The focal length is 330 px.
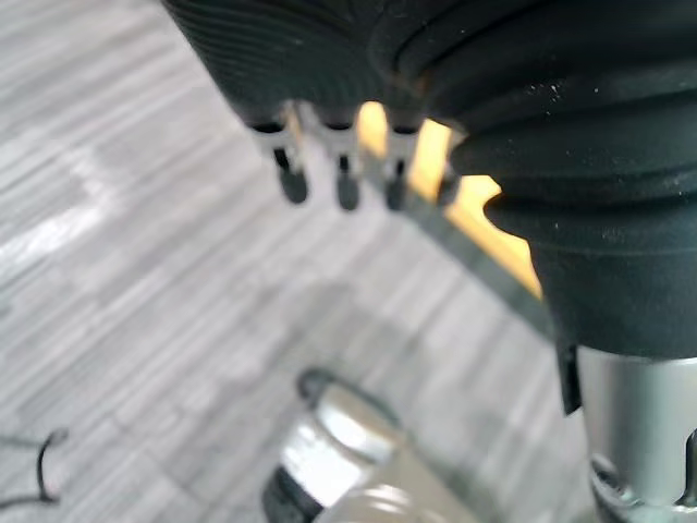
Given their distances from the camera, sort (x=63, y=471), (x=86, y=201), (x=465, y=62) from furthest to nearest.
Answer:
(x=86, y=201) > (x=63, y=471) > (x=465, y=62)

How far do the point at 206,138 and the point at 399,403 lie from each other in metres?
0.61

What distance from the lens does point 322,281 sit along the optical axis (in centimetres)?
59.0

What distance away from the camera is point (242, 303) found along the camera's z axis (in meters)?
0.55

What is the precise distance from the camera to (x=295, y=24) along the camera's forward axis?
0.229 ft

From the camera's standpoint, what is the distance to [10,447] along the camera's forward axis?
43.6cm

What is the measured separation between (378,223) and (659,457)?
569 mm

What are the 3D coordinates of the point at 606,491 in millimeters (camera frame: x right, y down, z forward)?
(100, 90, 133)

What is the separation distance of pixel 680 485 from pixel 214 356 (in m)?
0.53

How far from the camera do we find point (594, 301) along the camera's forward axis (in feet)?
0.26

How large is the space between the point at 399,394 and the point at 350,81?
0.54 m

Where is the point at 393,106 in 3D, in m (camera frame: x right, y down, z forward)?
(0.011, -0.052, 0.105)

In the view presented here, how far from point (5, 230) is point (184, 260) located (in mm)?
278

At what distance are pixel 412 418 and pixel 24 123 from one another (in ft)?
2.83

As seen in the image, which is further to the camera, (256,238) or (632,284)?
(256,238)

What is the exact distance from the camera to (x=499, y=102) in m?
0.06

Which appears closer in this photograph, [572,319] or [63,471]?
[572,319]

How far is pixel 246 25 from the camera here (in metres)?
0.07

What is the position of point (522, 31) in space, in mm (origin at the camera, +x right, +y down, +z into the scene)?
(25, -37, 51)

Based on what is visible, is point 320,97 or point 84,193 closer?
point 320,97

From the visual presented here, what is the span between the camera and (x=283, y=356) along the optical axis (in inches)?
21.19

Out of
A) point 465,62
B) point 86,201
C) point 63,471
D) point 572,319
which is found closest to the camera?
point 465,62

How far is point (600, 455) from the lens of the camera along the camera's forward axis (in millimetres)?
112
